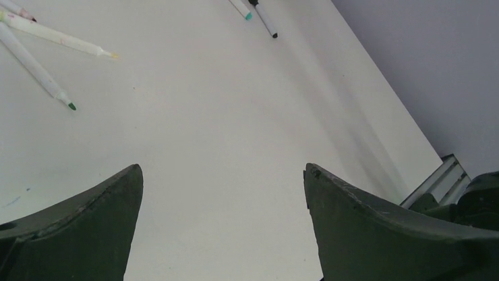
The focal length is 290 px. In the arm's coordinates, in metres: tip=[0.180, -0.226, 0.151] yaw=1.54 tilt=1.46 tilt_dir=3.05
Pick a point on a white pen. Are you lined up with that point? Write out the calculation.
White pen: at (1, 30)
Where the gripper would land if it went straight down: (145, 232)
Gap right in the picture: about -0.163 m
Gap up in the picture: about 0.161 m
Picture right, in the arm's axes = (cos(yaw), sin(yaw)) = (cos(1.54), sin(1.54)) = (0.031, 1.000)
Picture up, in the arm's axes = (-sin(yaw), cos(yaw)) = (-1.000, 0.031)
Move = gap right * picture right + gap up * picture up = -0.163 * (0.031, 1.000) + 0.161 * (-1.000, 0.031) = (-0.166, -0.158) m
Goal = tip + move = (0.180, -0.226) + (-0.166, -0.158) = (0.014, -0.384) m
Distance to move = sqrt((-0.166)^2 + (-0.158)^2) = 0.229 m
Lined up (within 0.02 m)? 0.229 >= 0.02, so no
